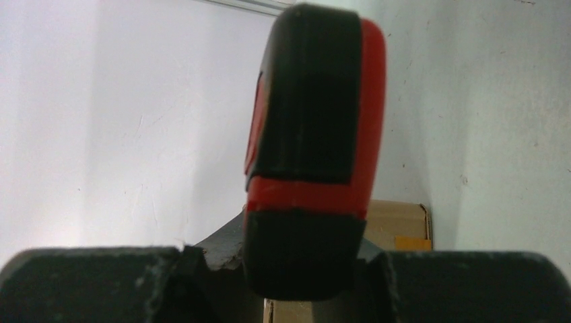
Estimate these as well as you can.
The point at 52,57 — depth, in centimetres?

Around 64.0 centimetres

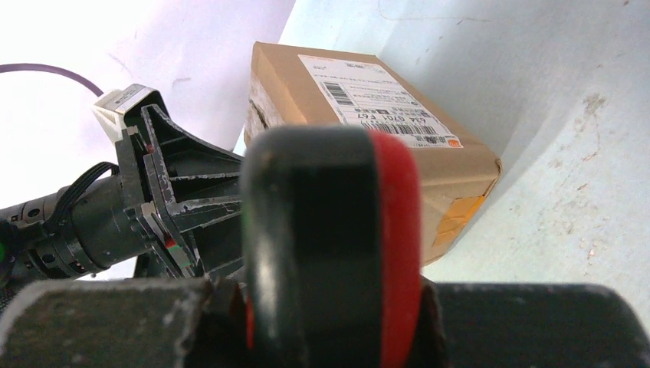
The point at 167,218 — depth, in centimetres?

Around 17.9 centimetres

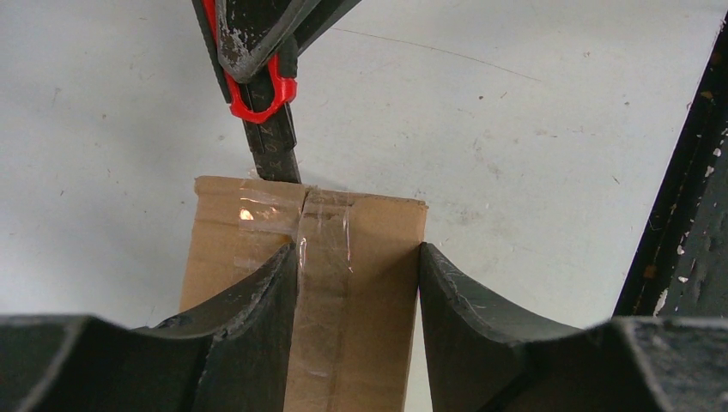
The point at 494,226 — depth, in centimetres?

Around 25.6 centimetres

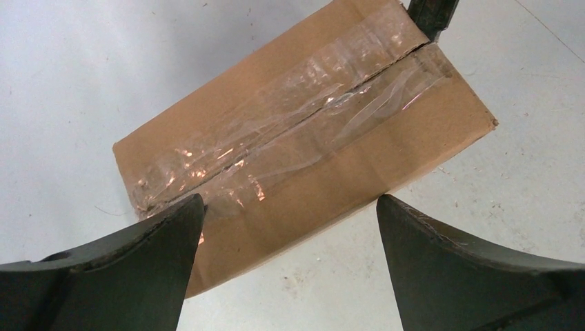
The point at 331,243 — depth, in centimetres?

Around 25.0 centimetres

